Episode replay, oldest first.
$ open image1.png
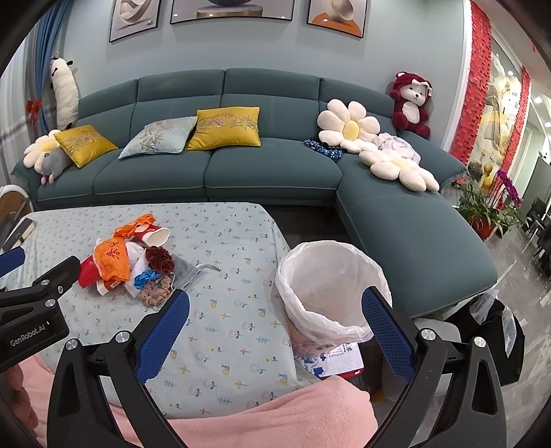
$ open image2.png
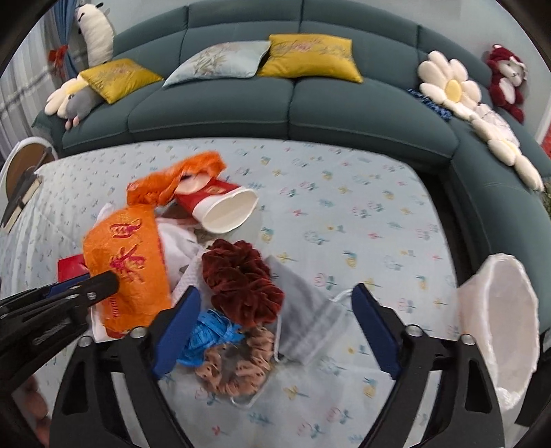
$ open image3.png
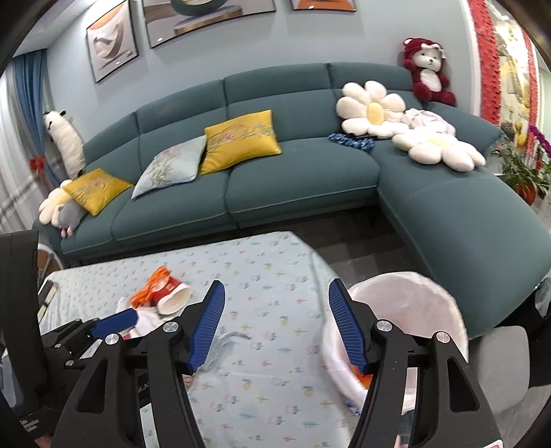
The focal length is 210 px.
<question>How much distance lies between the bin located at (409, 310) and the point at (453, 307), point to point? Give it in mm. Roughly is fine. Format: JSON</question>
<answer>{"value_mm": 112}</answer>
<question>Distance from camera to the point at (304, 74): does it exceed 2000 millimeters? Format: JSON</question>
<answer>{"value": false}</answer>
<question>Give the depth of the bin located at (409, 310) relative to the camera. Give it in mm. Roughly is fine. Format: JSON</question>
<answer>{"value_mm": 372}</answer>
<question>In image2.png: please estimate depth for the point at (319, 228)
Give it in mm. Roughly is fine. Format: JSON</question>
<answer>{"value_mm": 249}</answer>
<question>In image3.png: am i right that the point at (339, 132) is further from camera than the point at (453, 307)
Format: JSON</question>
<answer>{"value": true}</answer>
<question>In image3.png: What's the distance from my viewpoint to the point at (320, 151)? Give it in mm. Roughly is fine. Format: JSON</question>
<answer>{"value_mm": 971}</answer>
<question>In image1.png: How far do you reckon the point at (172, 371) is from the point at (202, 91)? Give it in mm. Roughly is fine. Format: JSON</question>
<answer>{"value_mm": 1629}</answer>
